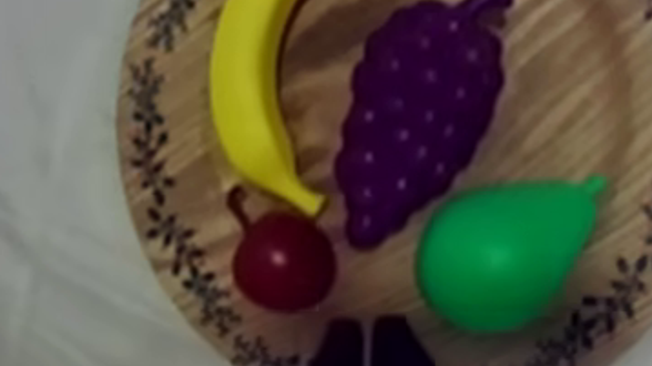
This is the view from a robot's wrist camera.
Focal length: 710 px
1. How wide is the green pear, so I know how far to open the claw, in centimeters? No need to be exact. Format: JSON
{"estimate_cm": 7}
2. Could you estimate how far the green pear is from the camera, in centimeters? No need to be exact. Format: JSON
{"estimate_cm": 29}
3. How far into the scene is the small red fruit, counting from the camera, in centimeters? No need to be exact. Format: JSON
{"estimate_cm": 33}
